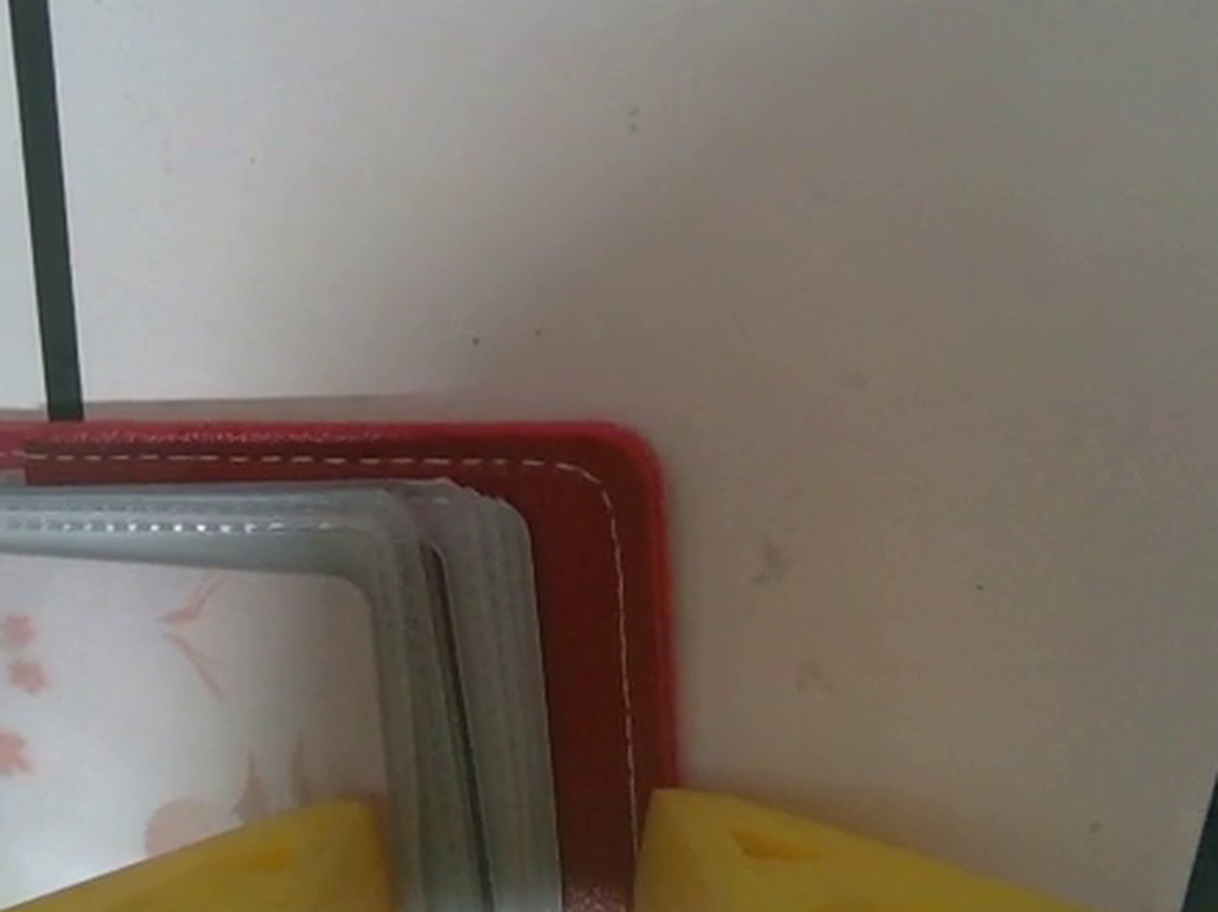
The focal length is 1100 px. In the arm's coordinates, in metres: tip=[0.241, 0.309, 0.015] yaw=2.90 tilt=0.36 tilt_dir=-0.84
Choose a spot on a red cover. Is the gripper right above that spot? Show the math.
Red cover: at (615, 604)
Spot straight below the gripper: (518, 842)
Offset right in the picture ~ 0.008 m
Offset up in the picture ~ 0.023 m
Picture right, in the arm's axes = (cos(yaw), sin(yaw)) = (cos(2.90), sin(2.90)) = (-0.971, 0.239)
Picture up, in the arm's axes = (-sin(yaw), cos(yaw)) = (-0.239, -0.971)
Move = offset right * picture right + offset up * picture up = 0.008 * (-0.971, 0.239) + 0.023 * (-0.239, -0.971) = (-0.013, -0.020) m
Goal = tip + move = (0.241, 0.309) + (-0.013, -0.020) = (0.228, 0.289) m
Length of the move = sqrt((-0.013)**2 + (-0.020)**2) = 0.024 m
Lined up (within 0.02 m)? 0.024 >= 0.02, so no
